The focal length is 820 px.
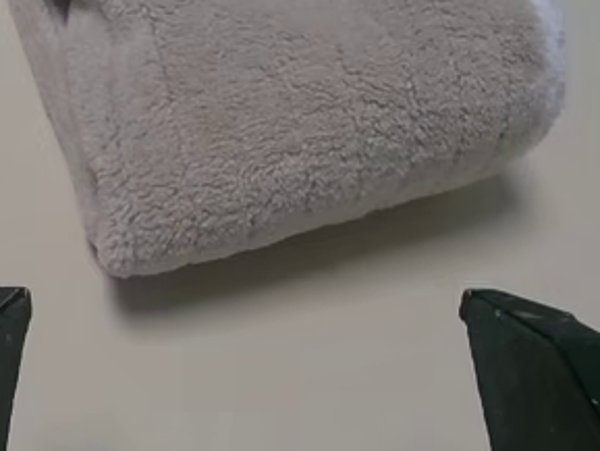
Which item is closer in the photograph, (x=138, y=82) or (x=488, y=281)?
(x=138, y=82)

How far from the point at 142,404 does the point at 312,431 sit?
0.04 metres

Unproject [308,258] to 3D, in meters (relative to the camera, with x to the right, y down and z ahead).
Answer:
(0.002, 0.008, 0.199)

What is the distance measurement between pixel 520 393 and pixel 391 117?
5.6 cm

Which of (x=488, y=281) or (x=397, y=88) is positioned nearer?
(x=397, y=88)

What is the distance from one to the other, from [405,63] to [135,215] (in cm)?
5.4

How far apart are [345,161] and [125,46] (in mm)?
44

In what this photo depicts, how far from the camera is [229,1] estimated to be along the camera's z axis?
0.15m

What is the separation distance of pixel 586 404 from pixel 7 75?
0.525 feet

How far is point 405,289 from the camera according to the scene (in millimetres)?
203

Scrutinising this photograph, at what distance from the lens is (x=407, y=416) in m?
0.19

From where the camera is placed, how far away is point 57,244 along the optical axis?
0.18 metres

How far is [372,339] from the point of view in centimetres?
19.4

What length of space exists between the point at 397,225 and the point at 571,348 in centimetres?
11.3

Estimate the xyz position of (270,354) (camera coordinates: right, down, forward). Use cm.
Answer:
(-0.7, 2.9, 18.3)

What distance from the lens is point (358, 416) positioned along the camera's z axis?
7.19 inches

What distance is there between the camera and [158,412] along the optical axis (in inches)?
6.58

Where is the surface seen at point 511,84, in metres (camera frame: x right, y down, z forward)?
(0.037, -0.025, 0.155)

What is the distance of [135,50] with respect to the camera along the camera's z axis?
143 millimetres

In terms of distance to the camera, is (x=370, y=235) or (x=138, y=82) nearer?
(x=138, y=82)

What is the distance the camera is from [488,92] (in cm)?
15.2
